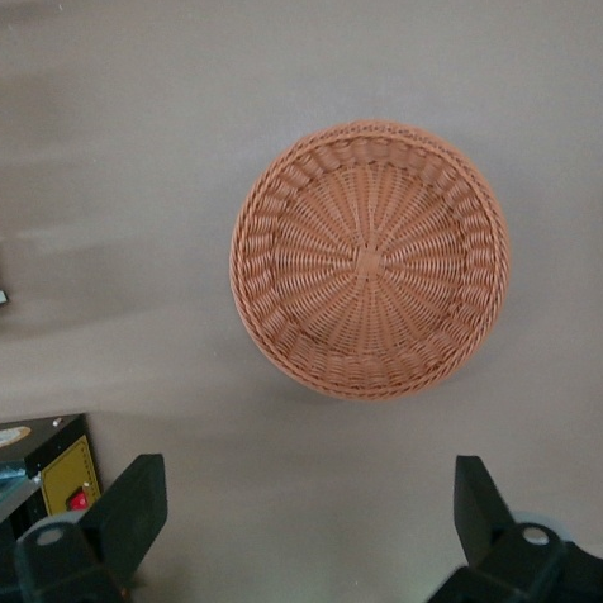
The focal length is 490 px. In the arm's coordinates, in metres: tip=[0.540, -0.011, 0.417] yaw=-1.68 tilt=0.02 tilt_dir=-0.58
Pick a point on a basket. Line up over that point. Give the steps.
Basket: pixel (369, 260)
Where the gripper would land: (334, 300)
Offset right in the image ≈ 0.040 m
Offset up in the image ≈ 0.046 m
Image right, in the arm's axes = (cos(yaw), sin(yaw)) = (cos(-1.68), sin(-1.68)) = (-0.109, -0.994)
Image up, in the arm's axes = (-sin(yaw), cos(yaw)) = (0.994, -0.109)
Move = offset right × image right + offset up × image up = 0.040 × (-0.109, -0.994) + 0.046 × (0.994, -0.109) = (0.041, -0.045) m
Goal = tip + move = (0.540, -0.011) + (0.041, -0.045) = (0.581, -0.056) m
Length of the move = √(0.041² + (-0.045)²) = 0.061 m
Lined up already (within 0.02 m)? 0.061 ≥ 0.02, so no
